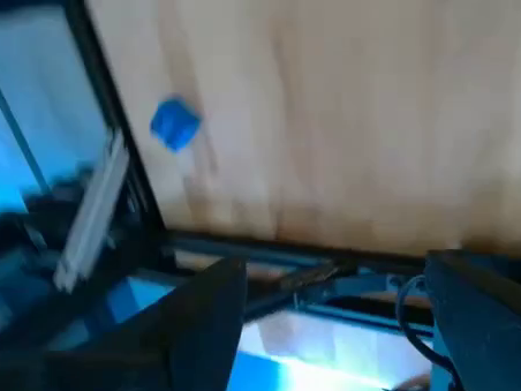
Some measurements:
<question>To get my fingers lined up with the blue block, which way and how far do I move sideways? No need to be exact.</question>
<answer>12 cm left</answer>
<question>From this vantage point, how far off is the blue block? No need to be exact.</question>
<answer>32 cm</answer>
